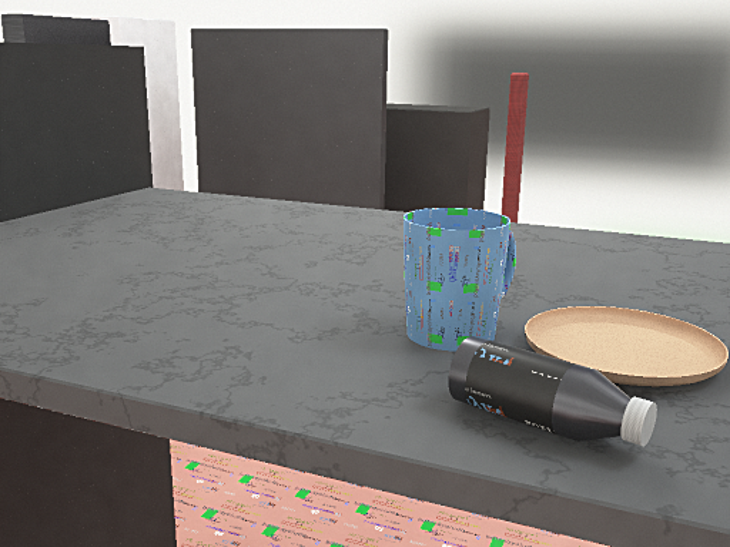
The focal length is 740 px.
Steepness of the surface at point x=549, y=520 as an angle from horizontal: 90 deg
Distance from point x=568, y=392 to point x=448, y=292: 7 inches
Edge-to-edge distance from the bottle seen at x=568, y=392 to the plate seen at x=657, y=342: 2 inches
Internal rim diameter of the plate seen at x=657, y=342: 7 inches
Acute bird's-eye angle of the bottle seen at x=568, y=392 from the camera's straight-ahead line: 51 deg
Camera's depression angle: 16 deg
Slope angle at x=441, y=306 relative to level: 86 deg
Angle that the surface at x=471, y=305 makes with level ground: 86 deg
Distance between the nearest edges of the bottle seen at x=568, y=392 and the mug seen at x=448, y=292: 3 inches
